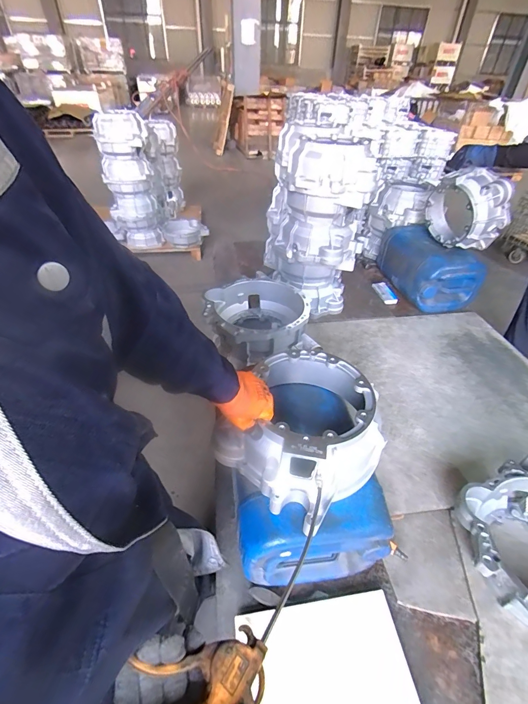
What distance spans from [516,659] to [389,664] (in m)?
0.228

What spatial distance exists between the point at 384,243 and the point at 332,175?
64.1 cm

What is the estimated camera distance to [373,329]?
131.2cm

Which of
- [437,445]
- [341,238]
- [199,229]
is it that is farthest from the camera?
[199,229]

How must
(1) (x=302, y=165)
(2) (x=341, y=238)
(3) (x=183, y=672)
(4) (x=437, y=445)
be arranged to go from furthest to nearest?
1. (2) (x=341, y=238)
2. (1) (x=302, y=165)
3. (4) (x=437, y=445)
4. (3) (x=183, y=672)

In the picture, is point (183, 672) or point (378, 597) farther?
point (378, 597)

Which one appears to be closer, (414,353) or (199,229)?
(414,353)

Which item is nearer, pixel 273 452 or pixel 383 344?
pixel 273 452

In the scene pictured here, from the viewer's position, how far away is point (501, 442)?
91.8cm

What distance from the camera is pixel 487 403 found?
1.028m

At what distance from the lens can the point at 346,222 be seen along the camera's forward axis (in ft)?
3.869

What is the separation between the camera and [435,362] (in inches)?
45.85

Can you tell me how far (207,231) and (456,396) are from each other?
6.448 feet

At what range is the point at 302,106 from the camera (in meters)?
2.243

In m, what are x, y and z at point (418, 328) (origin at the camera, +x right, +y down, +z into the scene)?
(0.605, -0.094, 1.317)

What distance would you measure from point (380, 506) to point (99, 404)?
0.575m

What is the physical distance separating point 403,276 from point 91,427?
5.100 ft

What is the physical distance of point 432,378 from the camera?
3.646 ft

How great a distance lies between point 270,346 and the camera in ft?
3.174

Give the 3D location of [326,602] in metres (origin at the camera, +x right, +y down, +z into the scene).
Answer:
(0.122, 0.490, 0.654)

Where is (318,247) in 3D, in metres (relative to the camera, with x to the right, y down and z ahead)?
(0.194, -0.371, 1.186)

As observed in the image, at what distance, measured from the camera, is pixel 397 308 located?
1.449 metres

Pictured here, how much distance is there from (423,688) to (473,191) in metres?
1.396
